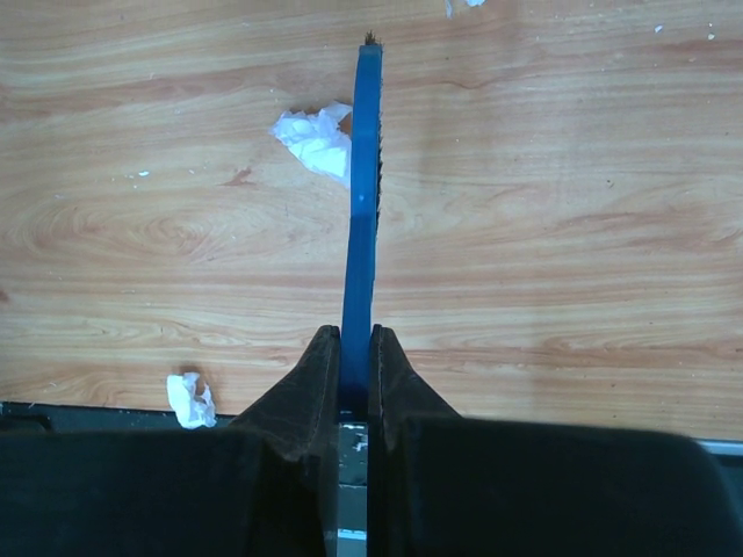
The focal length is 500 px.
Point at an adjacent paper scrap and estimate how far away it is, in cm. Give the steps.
Pixel: (192, 405)
Edge pixels: (169, 404), (210, 398)
Apparent size = sqrt((210 - 169)^2 + (404 - 398)^2) = 41 px
Actual size ≈ 3.2 cm
Distance from the camera = focal length * actual size / apparent size = 500 * 3.2 / 41 = 39.0 cm
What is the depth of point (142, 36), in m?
0.317
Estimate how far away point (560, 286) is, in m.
0.325
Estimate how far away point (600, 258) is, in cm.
31.3
